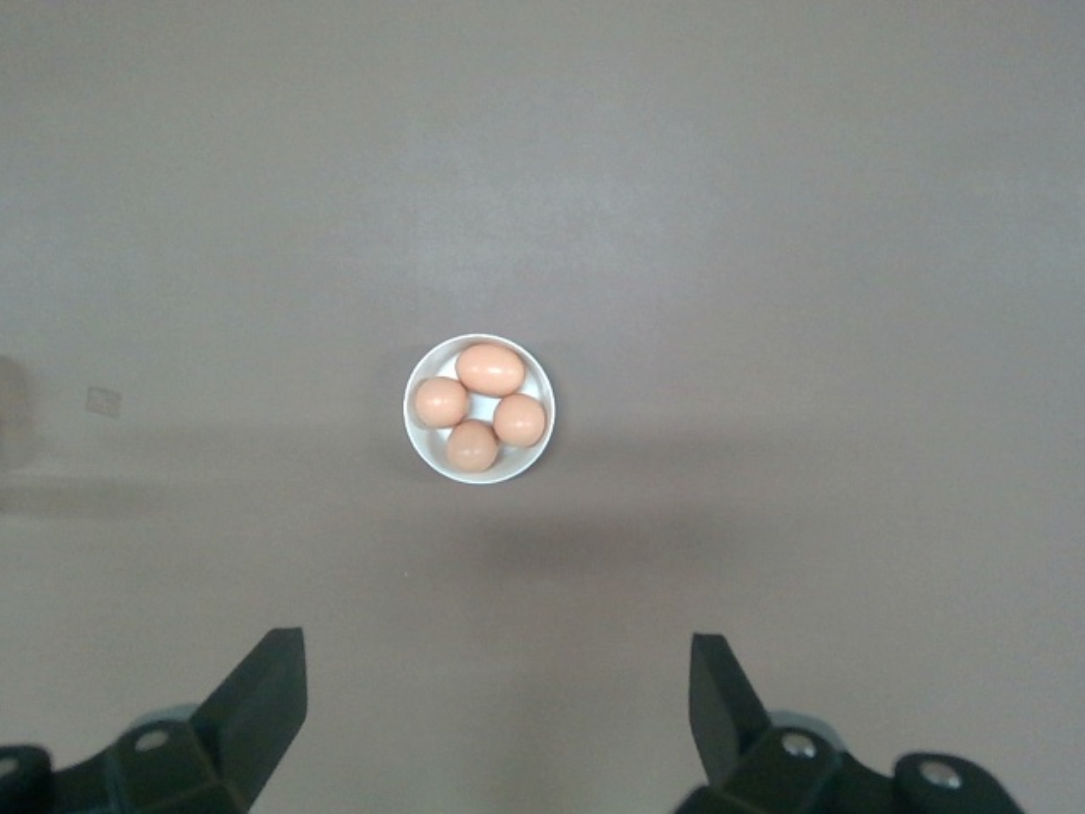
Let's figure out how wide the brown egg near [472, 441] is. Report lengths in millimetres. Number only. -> 40
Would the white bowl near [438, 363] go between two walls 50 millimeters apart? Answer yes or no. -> no
